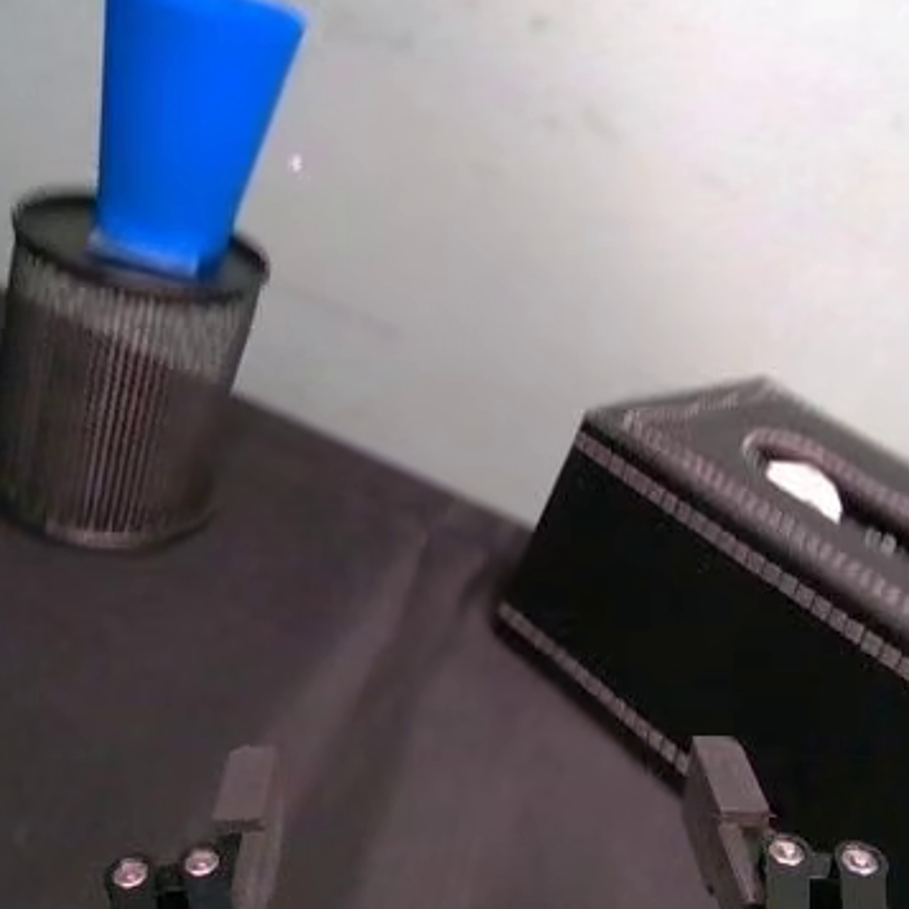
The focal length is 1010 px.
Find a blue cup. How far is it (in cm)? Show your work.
Position in the image: (199, 49)
Endpoints: (103, 101), (258, 151)
Span in the image = sqrt((258 - 103)**2 + (151 - 101)**2) = 163 px
Actual span ~ 4.9 cm
Distance from the camera = focal length * actual span / span in the image = 1010 * 4.9 / 163 = 30.4 cm
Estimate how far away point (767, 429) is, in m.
0.368
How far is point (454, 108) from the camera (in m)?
0.638
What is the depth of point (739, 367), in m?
0.634
